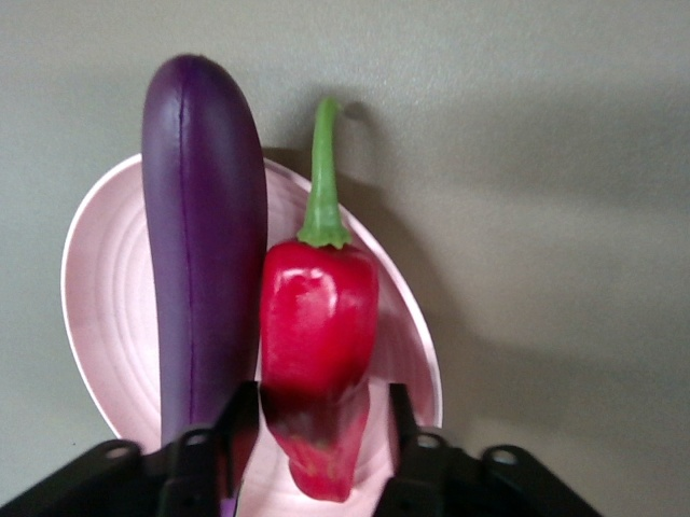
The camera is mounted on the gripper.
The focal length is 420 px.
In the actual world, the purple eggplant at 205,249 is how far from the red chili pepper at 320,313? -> ~0.040 m.
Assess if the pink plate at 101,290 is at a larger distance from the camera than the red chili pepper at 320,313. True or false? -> True.
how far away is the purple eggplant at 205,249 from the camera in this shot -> ~0.126 m.
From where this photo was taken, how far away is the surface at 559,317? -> ~0.154 m.
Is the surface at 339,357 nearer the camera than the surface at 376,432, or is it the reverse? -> The surface at 339,357.
